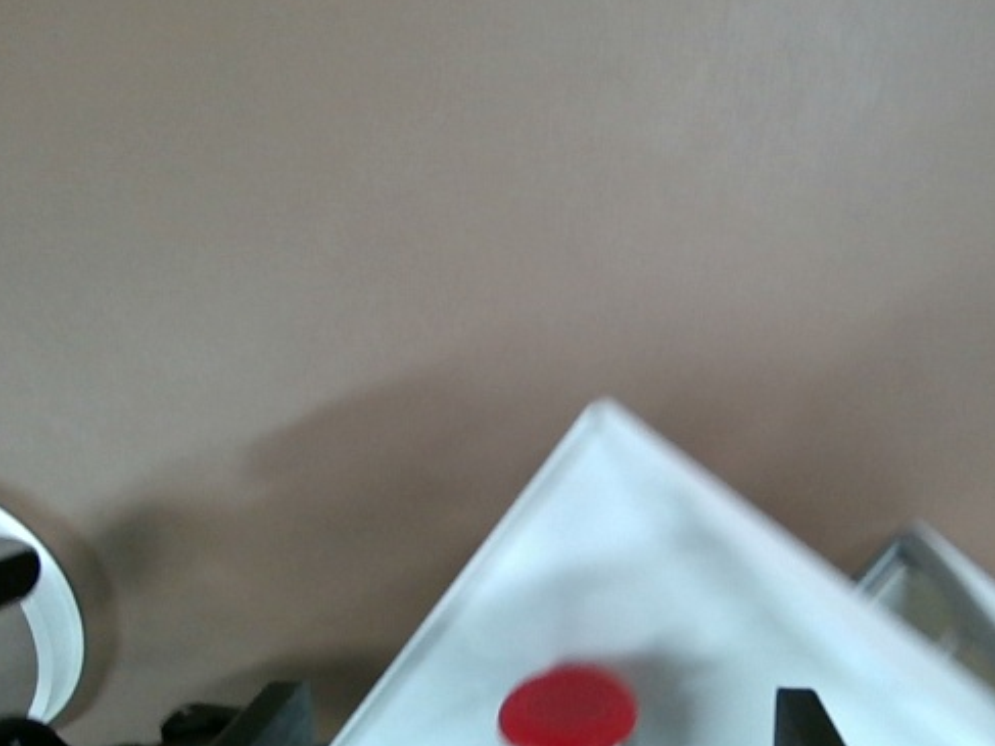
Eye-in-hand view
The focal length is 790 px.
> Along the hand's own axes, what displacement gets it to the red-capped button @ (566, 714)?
right by 0.2 centimeters, down by 2.7 centimeters, forward by 5.1 centimeters
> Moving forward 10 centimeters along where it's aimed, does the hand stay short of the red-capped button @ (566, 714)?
no
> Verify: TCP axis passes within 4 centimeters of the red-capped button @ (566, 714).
yes
